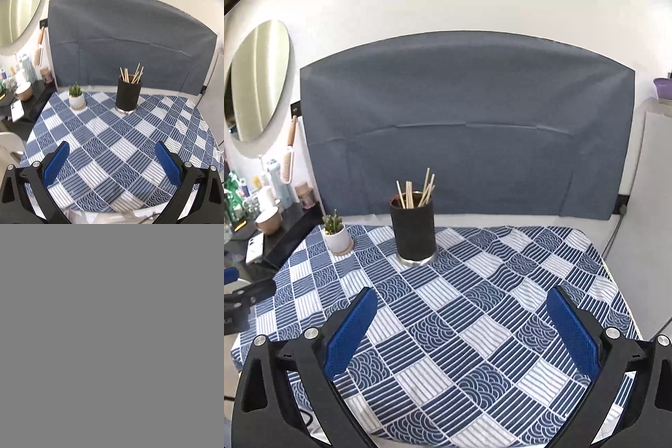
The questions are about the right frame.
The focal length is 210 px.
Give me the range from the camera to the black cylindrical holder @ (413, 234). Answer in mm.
493
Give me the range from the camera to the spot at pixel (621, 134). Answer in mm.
495
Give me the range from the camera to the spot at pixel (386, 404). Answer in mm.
245
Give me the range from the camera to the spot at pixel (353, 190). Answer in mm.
712
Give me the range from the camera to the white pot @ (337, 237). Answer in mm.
544
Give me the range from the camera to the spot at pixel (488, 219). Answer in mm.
727
